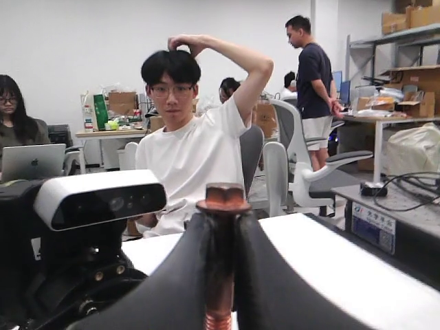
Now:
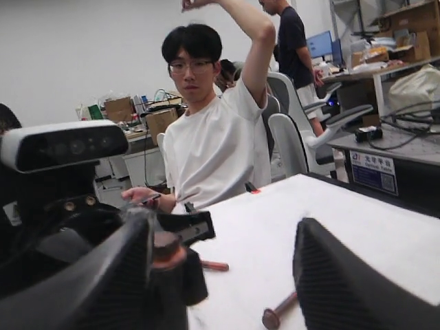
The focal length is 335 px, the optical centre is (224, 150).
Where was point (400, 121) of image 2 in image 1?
[404, 182]
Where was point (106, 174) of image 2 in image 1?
[95, 162]
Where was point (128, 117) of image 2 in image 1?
[130, 111]
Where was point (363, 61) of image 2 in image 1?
[369, 107]
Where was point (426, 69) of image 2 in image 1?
[428, 126]
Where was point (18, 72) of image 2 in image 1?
[31, 45]
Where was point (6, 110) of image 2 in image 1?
[13, 84]
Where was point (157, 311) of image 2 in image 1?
moved
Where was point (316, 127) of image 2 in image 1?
[314, 161]
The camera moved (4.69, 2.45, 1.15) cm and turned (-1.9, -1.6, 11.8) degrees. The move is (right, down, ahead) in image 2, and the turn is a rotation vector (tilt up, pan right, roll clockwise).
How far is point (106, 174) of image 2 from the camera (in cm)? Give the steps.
Same point in image 1: (95, 162)
Lens distortion: small
With the camera's turn undone = (95, 162) rotated by (1.9, 1.6, -11.8) degrees = (110, 176)
Shift in x = 110 - 106 = 4 px, too small to triangulate
Depth ≈ 386.3 cm
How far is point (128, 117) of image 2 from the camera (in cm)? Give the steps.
Same point in image 1: (130, 111)
Lens distortion: small
With the camera's turn undone = (130, 111) rotated by (1.9, 1.6, -11.8) degrees = (133, 119)
Shift in x = 133 - 128 = 5 px, too small to triangulate
Depth ≈ 350.1 cm
